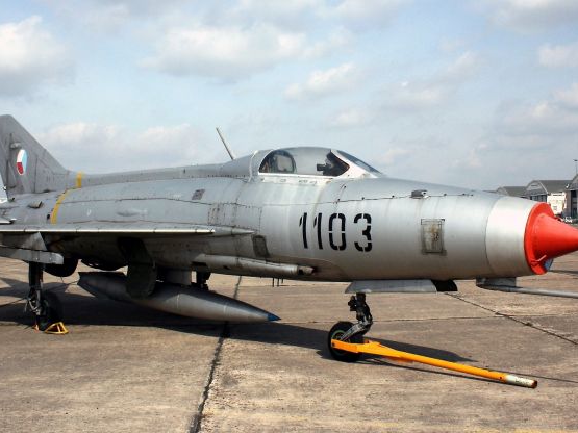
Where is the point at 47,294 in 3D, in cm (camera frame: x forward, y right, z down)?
(978, -398, 128)

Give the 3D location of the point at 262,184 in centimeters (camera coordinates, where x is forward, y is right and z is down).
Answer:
(814, -35, -43)

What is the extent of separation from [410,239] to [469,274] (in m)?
0.70

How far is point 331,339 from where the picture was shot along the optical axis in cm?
719

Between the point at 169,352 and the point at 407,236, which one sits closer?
the point at 407,236

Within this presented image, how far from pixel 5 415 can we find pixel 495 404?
14.3ft

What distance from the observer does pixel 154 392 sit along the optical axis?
585cm

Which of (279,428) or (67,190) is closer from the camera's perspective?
(279,428)

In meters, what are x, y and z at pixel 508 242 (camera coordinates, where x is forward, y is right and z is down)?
(5.88, 2.15, 0.25)

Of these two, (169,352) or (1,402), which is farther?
(169,352)

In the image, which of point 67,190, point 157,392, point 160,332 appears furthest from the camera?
point 67,190

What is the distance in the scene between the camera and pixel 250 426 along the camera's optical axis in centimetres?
488

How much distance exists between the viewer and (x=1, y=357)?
24.7 feet

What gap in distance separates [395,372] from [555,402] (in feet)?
5.67

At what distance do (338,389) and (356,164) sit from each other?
9.80ft

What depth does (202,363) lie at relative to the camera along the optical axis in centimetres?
707

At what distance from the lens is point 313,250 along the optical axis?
7305 millimetres

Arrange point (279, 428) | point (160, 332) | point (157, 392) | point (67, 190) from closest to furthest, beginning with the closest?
point (279, 428) → point (157, 392) → point (160, 332) → point (67, 190)

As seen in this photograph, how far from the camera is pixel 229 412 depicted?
5.22 meters

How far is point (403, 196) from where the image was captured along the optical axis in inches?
267

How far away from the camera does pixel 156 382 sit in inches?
246

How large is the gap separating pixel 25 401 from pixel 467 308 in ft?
27.1

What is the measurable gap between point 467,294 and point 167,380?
9.19 metres
